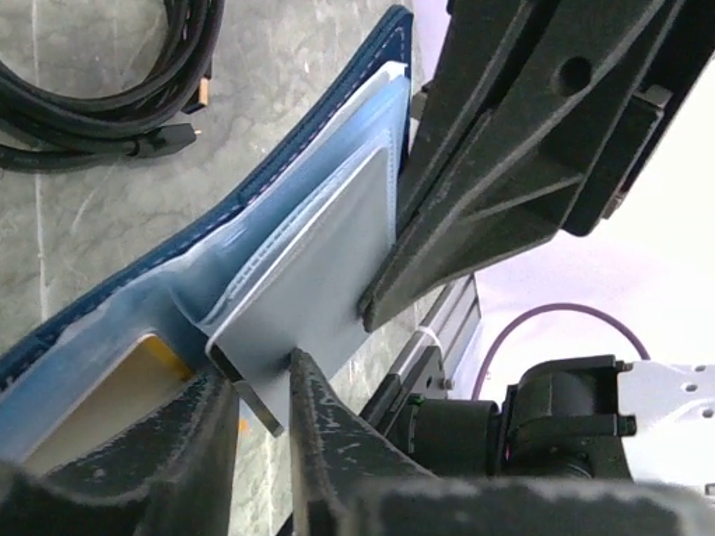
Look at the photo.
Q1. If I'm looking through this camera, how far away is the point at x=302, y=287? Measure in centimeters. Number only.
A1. 13.1

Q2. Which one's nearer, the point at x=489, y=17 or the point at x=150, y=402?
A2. point at x=150, y=402

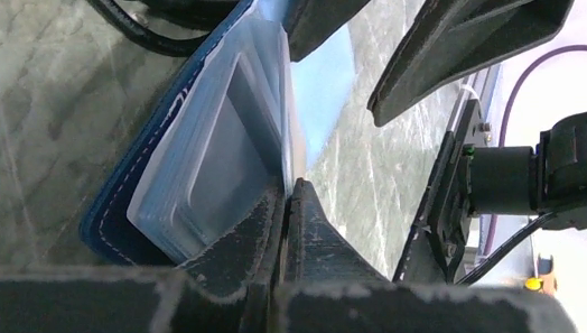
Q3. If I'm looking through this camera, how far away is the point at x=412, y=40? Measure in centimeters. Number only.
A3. 14.1

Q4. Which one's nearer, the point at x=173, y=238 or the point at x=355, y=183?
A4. point at x=173, y=238

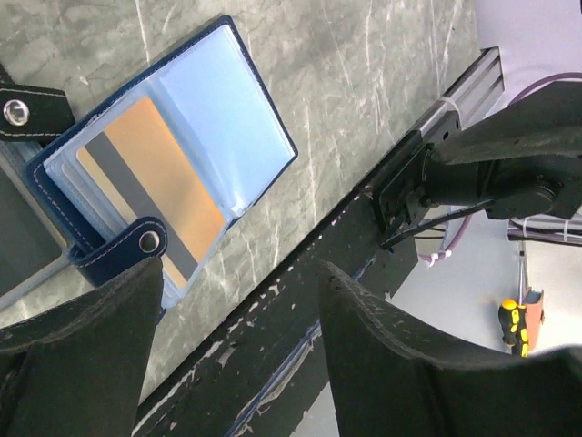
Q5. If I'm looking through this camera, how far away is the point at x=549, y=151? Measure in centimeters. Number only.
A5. 17.1

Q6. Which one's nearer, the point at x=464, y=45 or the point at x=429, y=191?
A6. point at x=429, y=191

